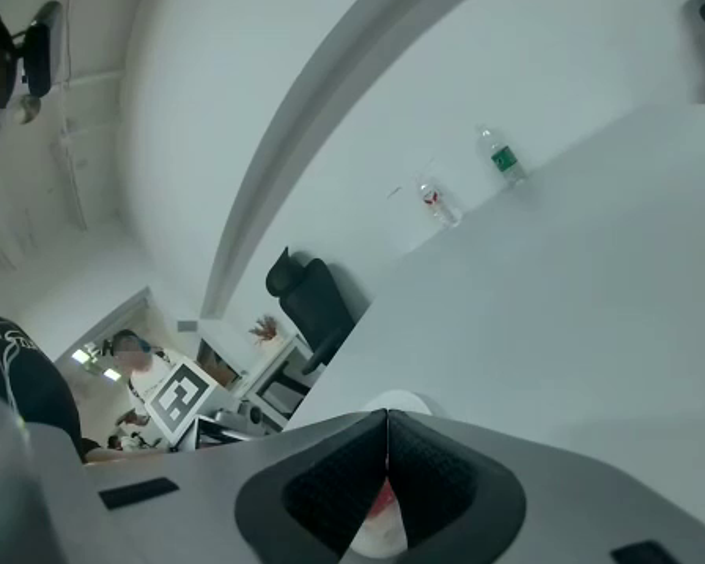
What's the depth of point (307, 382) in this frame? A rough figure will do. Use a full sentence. From the lens, point (307, 382) is about 1.96m away.
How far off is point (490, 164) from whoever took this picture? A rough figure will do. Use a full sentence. Measured from the camera, point (490, 164) is 0.65m away.
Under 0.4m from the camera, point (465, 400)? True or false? True
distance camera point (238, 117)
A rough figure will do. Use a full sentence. Measured from the camera, point (238, 117) is 0.84m away.
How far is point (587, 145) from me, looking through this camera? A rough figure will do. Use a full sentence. Point (587, 145) lies at roughly 0.40m from the camera.
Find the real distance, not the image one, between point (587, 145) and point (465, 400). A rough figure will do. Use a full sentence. The direct distance between point (587, 145) and point (465, 400) works out to 0.73m.
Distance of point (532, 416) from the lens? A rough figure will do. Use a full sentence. Point (532, 416) appears at a camera distance of 0.12m.
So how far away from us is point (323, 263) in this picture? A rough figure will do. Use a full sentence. Looking through the camera, point (323, 263) is about 1.13m away.
